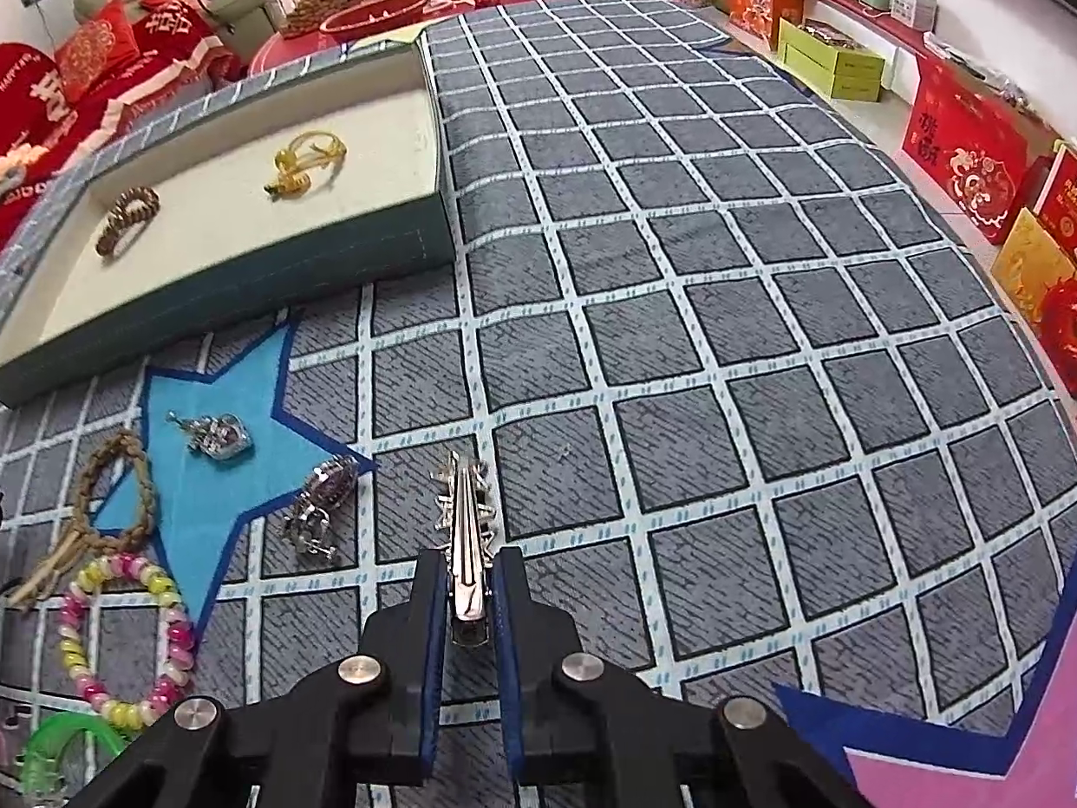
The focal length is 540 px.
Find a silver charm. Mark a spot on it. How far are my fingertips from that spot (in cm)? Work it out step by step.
Where the fingertips would meet: pixel (468, 580), depth: about 12.9 cm
Silver charm: pixel (331, 480), depth: about 15.8 cm
Ahead = object depth - fingertip depth = 15.8 - 12.9 = 2.9 cm
Right of the fingertips: about -4.1 cm
Down from the fingertips: about -2.2 cm
Distance = sqrt(ahead^2 + right^2 + down^2) = sqrt(2.9^2 + (-4.1)^2 + (-2.2)^2) = 5.5 cm
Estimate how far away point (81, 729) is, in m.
0.134
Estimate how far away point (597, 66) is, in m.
0.293
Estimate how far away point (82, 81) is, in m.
1.374
